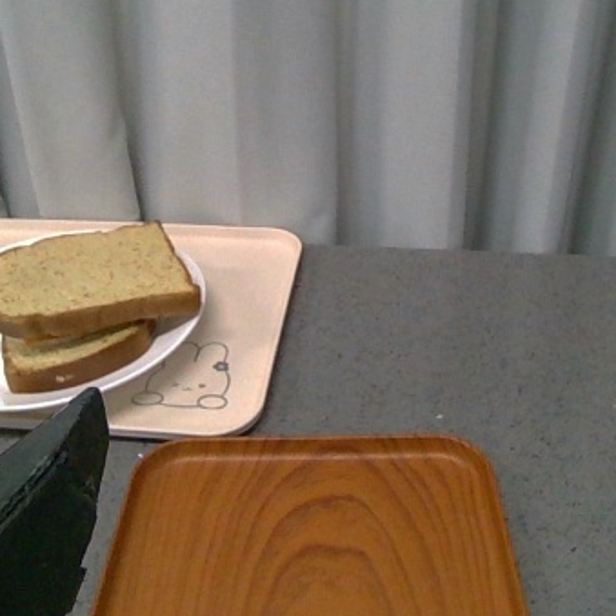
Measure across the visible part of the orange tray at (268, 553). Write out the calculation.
Real size ~ 21.9 cm
Opposite edges: (111, 553), (511, 553)
Size in pixels = 511 - 111 = 400 px
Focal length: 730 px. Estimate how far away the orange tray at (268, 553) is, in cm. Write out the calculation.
Depth = focal length * real size / size in pixels = 730 * 21.9 / 400 = 40.0 cm
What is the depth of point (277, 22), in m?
0.582
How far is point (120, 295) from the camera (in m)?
0.491
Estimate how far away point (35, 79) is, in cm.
60.7
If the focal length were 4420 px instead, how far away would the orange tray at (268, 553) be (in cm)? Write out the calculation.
Depth = focal length * real size / size in pixels = 4420 * 21.9 / 400 = 242.0 cm
